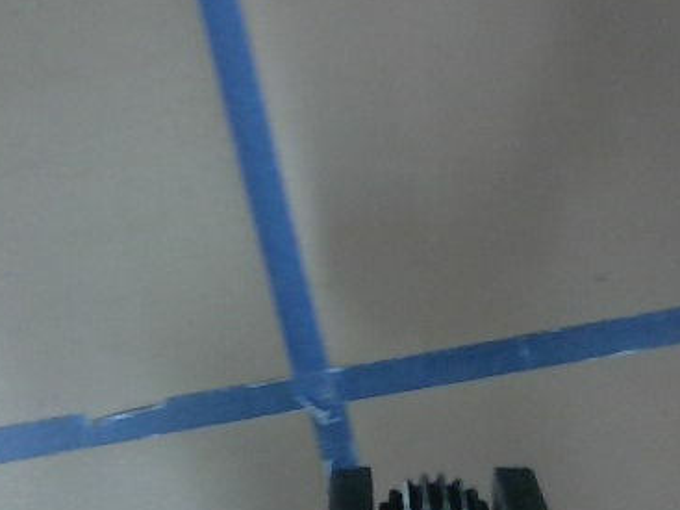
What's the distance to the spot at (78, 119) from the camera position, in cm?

21.7 cm

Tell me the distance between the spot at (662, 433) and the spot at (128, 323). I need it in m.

0.145 m

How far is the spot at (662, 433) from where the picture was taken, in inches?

9.1 in

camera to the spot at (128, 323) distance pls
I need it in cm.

22.8 cm

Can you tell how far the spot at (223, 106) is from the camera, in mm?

215 mm

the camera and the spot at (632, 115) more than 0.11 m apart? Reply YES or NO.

YES

